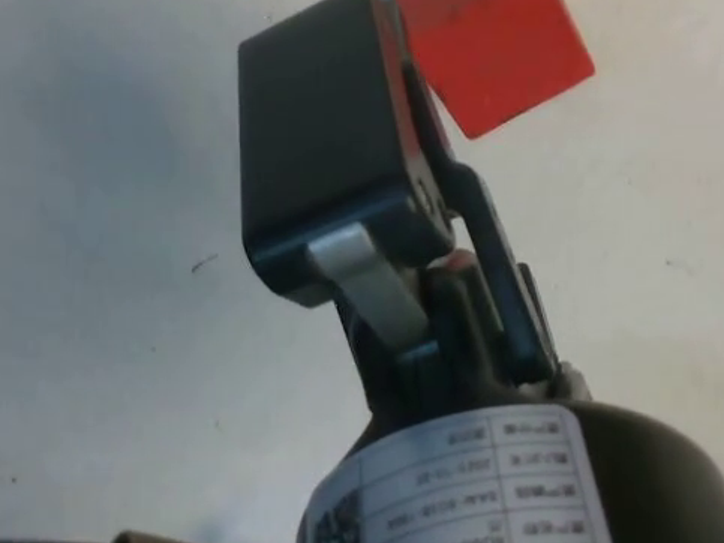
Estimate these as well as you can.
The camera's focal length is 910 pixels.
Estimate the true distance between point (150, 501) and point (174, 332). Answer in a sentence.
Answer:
The segment joining point (150, 501) and point (174, 332) has a length of 159 mm.
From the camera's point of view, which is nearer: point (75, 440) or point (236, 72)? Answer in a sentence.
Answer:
In the depth comparison of point (75, 440) and point (236, 72), the closer one is point (236, 72).
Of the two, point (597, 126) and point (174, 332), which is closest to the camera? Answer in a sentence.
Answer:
Of the two, point (597, 126) and point (174, 332), the one nearest the camera is point (597, 126).
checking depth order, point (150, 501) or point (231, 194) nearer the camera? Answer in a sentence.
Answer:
Of point (231, 194) and point (150, 501), the one nearer the lens is point (231, 194).
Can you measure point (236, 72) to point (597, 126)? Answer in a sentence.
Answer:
A string stretched from point (236, 72) to point (597, 126) would measure 153 mm.
